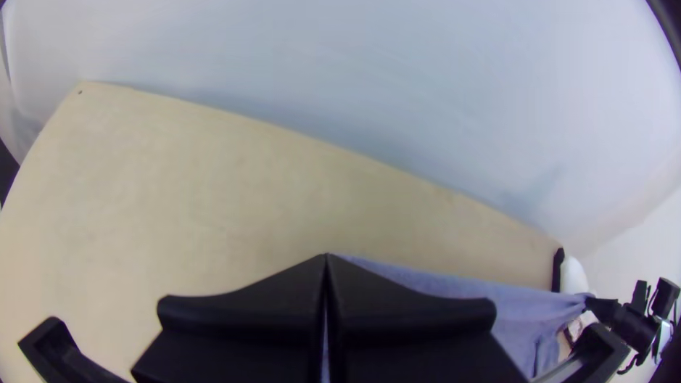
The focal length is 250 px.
spatial distance the surface at (369, 229) to the surface at (494, 165) - 27.3 cm
estimated depth of the surface at (177, 372) - 2.7 cm
range to the surface at (494, 165) - 37.4 cm
